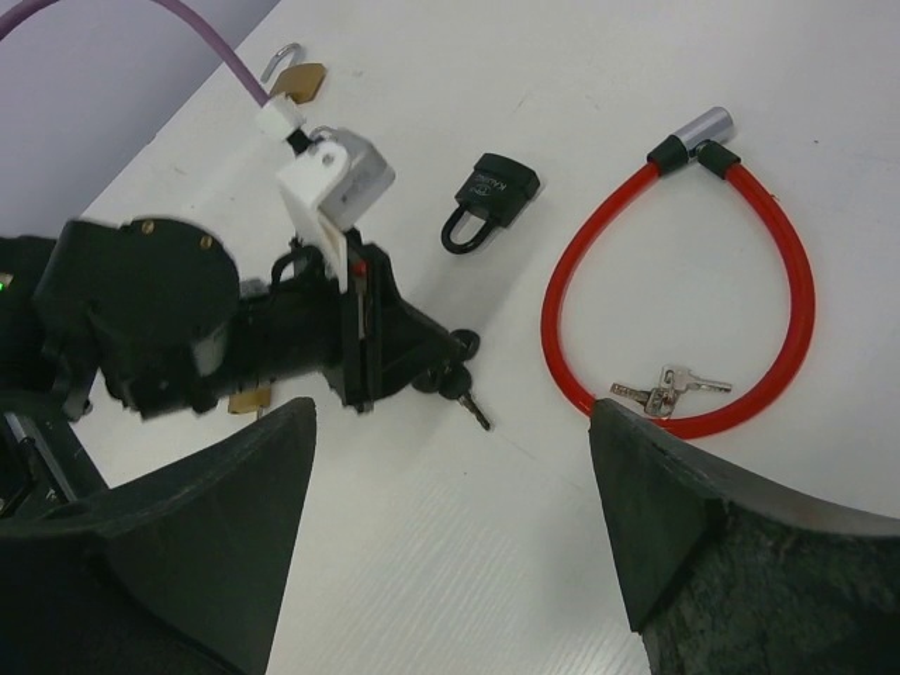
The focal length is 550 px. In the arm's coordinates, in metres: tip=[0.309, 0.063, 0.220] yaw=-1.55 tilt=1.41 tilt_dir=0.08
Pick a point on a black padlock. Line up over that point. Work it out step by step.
Black padlock: at (495, 190)
Where the gripper would land: (588, 544)
Gap right in the picture ≈ -0.036 m
Gap up in the picture ≈ 0.266 m
Picture right, in the arm's axes = (cos(yaw), sin(yaw)) = (cos(-1.55), sin(-1.55)) = (0.021, -1.000)
Picture up, in the arm's axes = (-sin(yaw), cos(yaw)) = (1.000, 0.021)
Move = gap right × picture right + gap up × picture up = -0.036 × (0.021, -1.000) + 0.266 × (1.000, 0.021) = (0.265, 0.042) m
Target = tip + move = (0.309, 0.063) + (0.265, 0.042) = (0.574, 0.105) m
Length of the move = √(0.265² + 0.042²) = 0.268 m
Lined up to begin with (within 0.02 m)? 0.268 ≥ 0.02, so no
